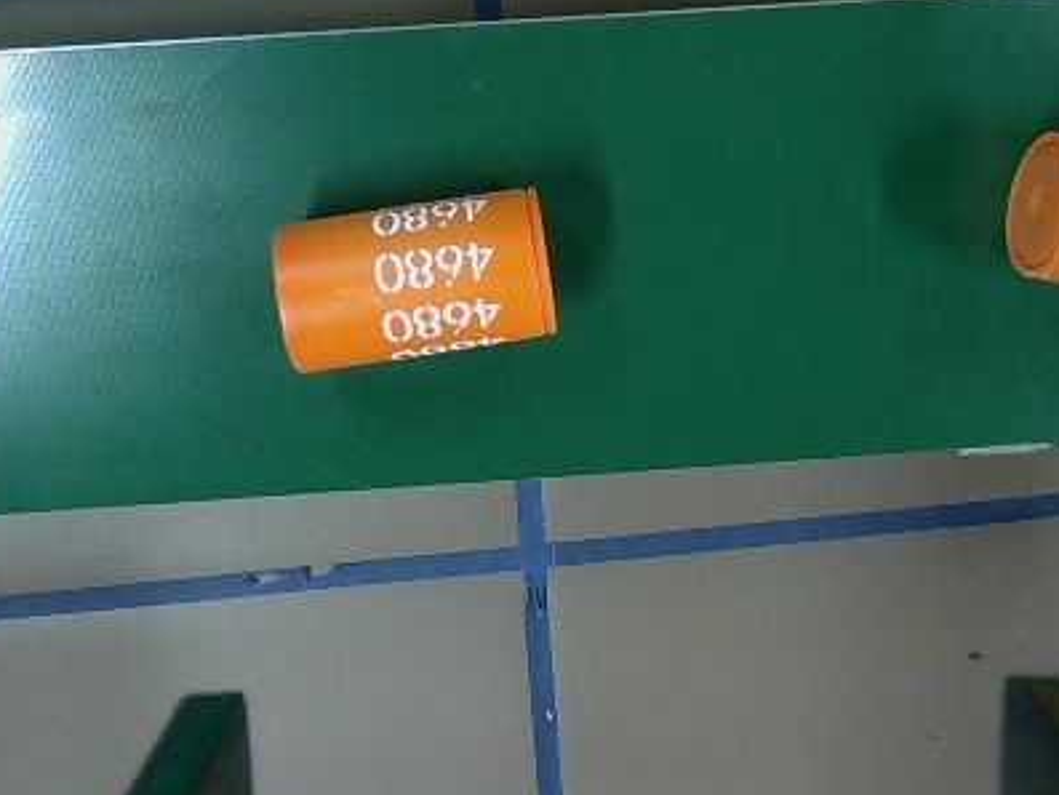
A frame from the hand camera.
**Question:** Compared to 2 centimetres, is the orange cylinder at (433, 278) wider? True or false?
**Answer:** true

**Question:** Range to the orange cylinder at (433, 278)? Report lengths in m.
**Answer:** about 0.365 metres

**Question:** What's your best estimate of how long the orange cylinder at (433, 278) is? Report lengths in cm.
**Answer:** about 7.9 centimetres

